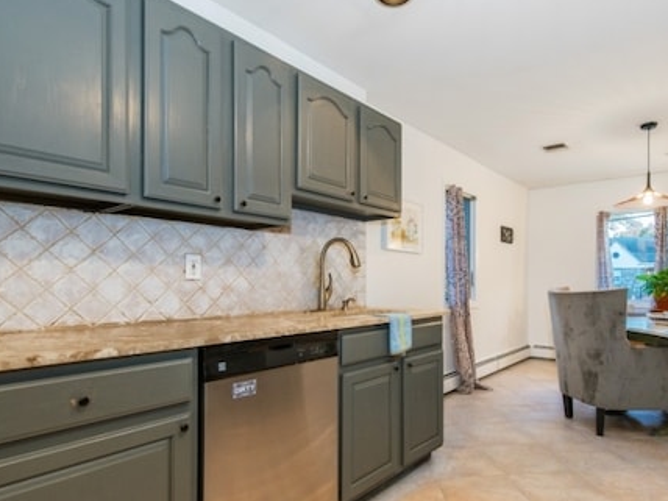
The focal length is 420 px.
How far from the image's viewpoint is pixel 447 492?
2.11 m

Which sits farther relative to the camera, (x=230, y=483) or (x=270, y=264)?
(x=270, y=264)

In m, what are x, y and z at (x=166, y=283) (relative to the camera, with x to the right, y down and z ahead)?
(-0.73, 0.15, 1.97)

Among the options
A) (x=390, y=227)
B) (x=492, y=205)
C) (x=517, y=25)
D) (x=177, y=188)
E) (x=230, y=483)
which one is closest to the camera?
(x=230, y=483)

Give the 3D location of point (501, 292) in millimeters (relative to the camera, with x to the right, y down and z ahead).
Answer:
(2131, 535, 5118)

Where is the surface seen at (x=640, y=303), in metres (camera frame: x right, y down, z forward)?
(3.85, 0.66, 4.88)

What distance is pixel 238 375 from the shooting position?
1.47 m

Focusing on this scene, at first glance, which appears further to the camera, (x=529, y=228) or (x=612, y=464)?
(x=529, y=228)

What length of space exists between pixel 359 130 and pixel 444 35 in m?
0.67

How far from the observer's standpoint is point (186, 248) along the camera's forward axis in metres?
2.05

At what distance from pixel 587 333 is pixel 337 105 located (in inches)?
90.4

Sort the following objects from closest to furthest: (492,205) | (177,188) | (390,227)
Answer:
1. (177,188)
2. (390,227)
3. (492,205)

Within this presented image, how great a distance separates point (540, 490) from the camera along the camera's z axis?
2.08 m

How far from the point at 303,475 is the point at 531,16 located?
2373mm

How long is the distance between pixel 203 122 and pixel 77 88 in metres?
0.44

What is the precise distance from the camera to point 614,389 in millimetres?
2707

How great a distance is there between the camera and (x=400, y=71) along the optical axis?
2.73 m

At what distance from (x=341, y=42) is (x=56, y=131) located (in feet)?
5.16

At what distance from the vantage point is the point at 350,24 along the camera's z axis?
7.45 ft

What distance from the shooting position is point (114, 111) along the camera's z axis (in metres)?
1.57

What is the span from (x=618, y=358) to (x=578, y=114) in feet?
6.29

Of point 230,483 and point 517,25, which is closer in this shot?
point 230,483

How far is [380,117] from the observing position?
2645 mm
